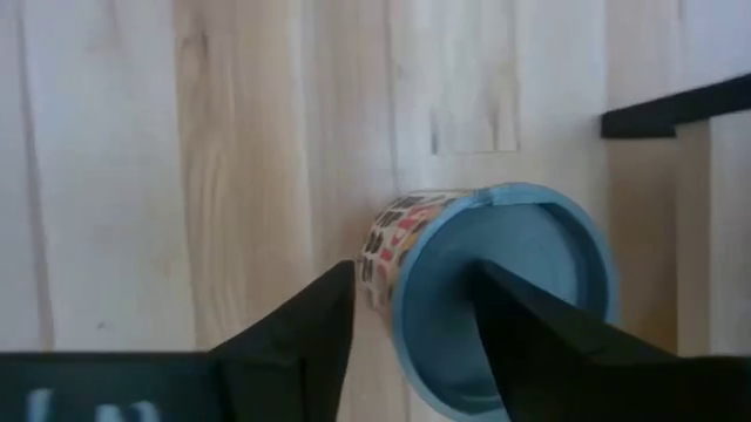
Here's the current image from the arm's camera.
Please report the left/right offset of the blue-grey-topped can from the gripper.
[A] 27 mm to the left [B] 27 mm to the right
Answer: B
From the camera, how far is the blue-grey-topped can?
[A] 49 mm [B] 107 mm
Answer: B
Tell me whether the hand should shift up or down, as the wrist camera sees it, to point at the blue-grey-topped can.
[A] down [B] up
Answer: B
